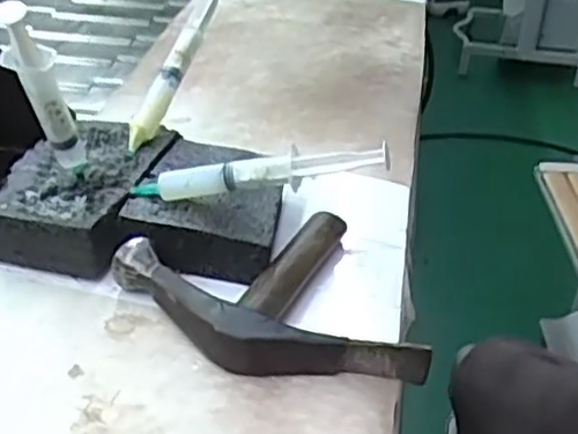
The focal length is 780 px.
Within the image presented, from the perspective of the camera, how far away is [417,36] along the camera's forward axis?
79.1cm

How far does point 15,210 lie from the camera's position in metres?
0.43

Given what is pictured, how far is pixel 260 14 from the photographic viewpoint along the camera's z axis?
2.668 ft

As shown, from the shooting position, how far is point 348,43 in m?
0.74

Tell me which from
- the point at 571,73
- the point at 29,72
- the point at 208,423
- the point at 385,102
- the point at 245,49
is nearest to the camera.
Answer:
the point at 208,423

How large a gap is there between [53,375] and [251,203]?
146mm

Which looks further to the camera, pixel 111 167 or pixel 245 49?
pixel 245 49

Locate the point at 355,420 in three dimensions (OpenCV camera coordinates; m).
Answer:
(0.031, 0.094, 0.361)

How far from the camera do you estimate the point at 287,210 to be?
503mm

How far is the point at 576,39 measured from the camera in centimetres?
269.4

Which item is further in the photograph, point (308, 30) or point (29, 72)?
point (308, 30)

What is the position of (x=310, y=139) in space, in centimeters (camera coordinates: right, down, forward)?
(1.6, -5.9, 59.2)

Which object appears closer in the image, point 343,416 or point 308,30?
point 343,416

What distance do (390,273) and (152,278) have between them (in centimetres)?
13.8

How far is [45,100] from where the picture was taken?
40.8cm

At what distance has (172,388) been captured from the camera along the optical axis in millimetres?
373

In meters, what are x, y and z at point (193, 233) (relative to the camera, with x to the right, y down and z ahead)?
(-0.053, 0.009, 0.430)

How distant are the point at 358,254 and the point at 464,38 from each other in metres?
2.38

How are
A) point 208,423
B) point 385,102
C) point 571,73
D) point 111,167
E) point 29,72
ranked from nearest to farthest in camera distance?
point 208,423
point 29,72
point 111,167
point 385,102
point 571,73

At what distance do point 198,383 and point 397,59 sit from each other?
0.45 m

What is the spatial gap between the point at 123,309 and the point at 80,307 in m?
0.02

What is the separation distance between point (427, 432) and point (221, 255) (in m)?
0.89

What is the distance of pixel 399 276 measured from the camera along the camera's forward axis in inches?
17.86
